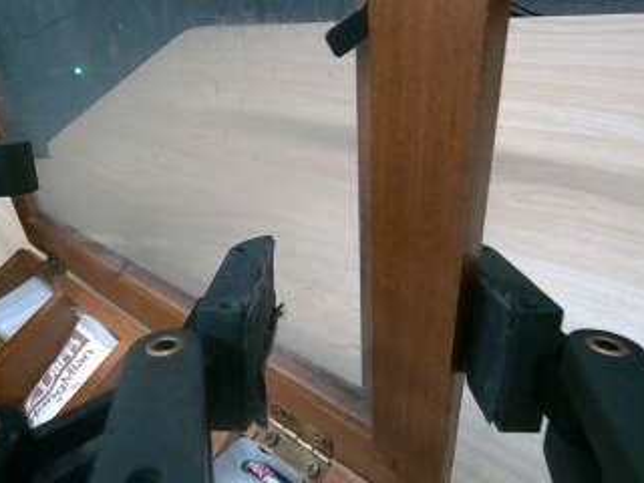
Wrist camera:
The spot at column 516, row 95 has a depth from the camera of 26.7 centimetres.
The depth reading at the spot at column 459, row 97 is 6.2 centimetres.
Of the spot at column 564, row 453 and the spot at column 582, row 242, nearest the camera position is the spot at column 564, row 453.
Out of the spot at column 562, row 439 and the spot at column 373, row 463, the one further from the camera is the spot at column 373, row 463.
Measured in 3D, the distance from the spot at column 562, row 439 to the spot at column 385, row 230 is 4.2 centimetres.
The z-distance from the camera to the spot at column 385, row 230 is 7.8 centimetres.
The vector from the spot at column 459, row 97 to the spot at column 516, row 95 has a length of 23.8 centimetres.
